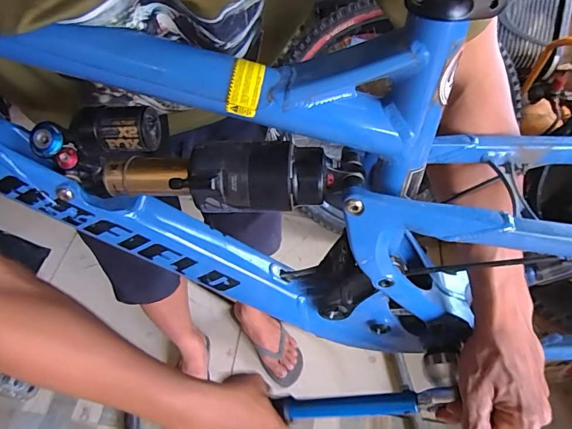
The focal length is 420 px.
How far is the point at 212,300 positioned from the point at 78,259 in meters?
0.454

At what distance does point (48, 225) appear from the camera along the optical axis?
1257 millimetres

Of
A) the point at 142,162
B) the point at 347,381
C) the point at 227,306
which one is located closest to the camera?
the point at 142,162

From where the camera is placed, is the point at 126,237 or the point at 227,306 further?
the point at 227,306

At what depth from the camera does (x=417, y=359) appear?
1109 mm

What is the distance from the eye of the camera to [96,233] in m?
0.365

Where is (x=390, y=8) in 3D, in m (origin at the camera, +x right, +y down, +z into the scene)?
(0.077, -0.153, 0.311)

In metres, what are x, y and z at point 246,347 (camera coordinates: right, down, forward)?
(-0.110, 0.367, 1.158)

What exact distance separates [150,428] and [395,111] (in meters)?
1.038

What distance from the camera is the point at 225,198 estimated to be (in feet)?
1.041

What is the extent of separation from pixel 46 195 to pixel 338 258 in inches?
10.40

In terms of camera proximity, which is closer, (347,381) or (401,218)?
(401,218)

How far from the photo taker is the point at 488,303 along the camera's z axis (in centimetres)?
38.7

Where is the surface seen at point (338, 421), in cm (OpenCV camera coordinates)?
(13.4, 52.7, 106.8)

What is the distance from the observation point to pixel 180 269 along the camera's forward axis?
402mm

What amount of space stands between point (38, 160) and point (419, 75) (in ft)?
0.944

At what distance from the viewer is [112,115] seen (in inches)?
11.60

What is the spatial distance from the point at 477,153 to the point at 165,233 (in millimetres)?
282

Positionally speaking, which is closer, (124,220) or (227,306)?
(124,220)

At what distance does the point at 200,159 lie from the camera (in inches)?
12.40

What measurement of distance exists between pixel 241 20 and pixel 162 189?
14.4 centimetres

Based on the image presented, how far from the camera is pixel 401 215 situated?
12.09 inches

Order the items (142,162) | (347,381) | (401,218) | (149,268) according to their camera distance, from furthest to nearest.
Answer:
(347,381) → (149,268) → (142,162) → (401,218)
